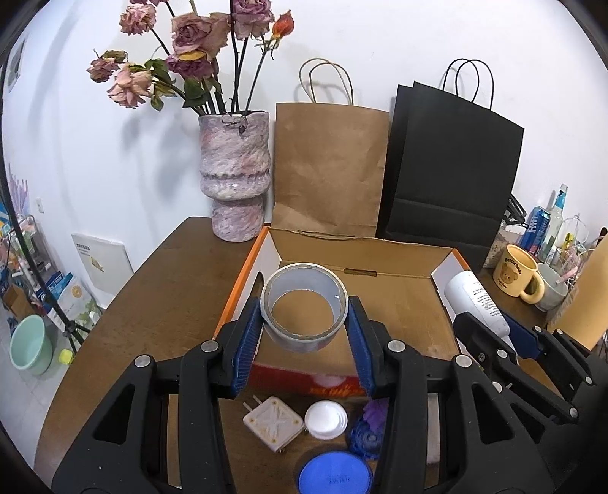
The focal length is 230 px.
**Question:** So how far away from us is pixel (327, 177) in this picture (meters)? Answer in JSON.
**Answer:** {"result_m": 0.395}

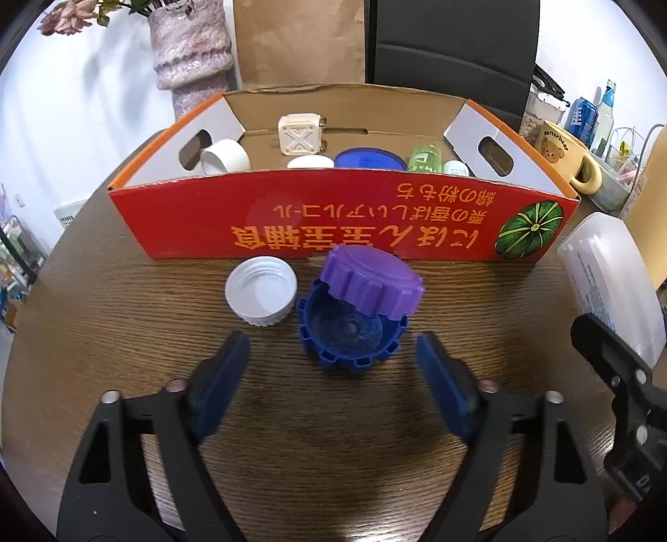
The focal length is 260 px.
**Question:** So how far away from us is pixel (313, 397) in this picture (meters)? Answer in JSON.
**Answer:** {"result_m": 0.113}

